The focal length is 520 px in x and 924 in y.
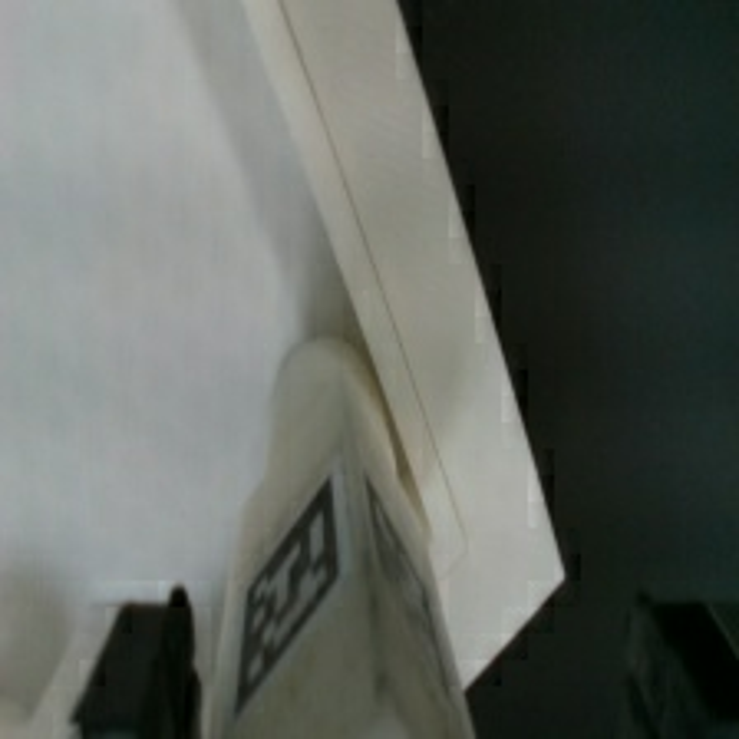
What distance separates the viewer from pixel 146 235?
0.441 feet

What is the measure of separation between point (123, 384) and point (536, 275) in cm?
11.7

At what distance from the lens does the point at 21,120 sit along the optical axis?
12.6 cm

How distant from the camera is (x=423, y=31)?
0.137m

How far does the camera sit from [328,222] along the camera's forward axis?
114 mm

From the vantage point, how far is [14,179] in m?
0.128

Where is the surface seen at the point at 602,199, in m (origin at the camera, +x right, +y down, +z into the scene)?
(0.066, -0.027, 0.153)

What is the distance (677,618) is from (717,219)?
110 mm

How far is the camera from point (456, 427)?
0.127 metres

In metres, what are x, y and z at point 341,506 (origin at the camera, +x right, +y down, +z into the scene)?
(-0.006, 0.013, 0.087)

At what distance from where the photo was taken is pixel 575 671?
18.1 cm

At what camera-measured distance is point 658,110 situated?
15.1 centimetres

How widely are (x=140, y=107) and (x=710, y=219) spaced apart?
0.163 meters

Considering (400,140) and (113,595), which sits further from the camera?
(113,595)

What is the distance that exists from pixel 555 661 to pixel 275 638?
129 millimetres

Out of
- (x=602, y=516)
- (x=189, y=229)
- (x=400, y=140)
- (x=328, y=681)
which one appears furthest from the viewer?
(x=602, y=516)

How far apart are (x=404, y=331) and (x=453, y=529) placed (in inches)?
1.30

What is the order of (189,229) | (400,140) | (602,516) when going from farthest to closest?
(602,516)
(189,229)
(400,140)

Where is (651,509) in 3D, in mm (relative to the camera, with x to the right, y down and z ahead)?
(92, 27, 174)

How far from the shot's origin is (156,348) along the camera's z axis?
0.140 m

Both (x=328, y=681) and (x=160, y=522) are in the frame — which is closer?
(x=328, y=681)

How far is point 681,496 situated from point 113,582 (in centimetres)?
17.9
